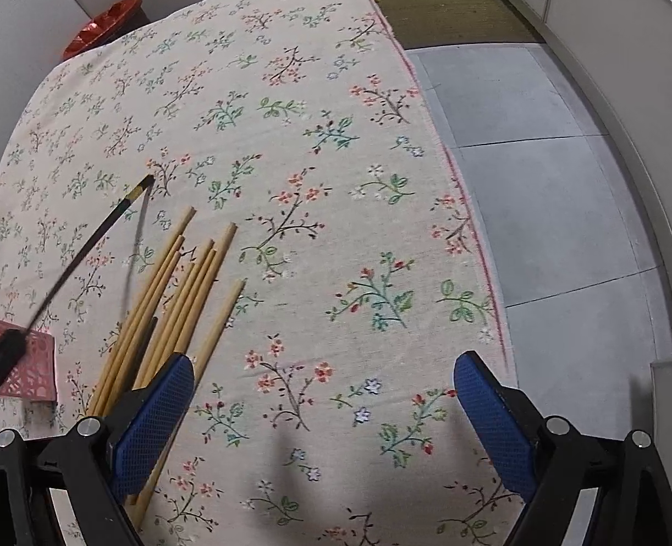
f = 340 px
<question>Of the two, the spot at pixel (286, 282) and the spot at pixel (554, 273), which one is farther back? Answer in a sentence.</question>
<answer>The spot at pixel (554, 273) is farther.</answer>
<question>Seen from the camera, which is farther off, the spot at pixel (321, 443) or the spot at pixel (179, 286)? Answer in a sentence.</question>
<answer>That's the spot at pixel (179, 286).</answer>
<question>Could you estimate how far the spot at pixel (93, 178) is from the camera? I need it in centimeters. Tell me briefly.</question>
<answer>Maybe 29.1 cm.</answer>
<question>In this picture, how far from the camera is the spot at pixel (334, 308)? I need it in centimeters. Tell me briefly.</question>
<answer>Around 20.0 cm.</answer>
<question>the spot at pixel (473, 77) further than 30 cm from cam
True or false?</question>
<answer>true</answer>
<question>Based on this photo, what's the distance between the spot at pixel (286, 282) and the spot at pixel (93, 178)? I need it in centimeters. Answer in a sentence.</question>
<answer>That's roughly 27.0 cm.</answer>
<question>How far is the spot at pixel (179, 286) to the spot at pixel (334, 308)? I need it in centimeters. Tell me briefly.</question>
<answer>Straight line: 11.5 cm.</answer>
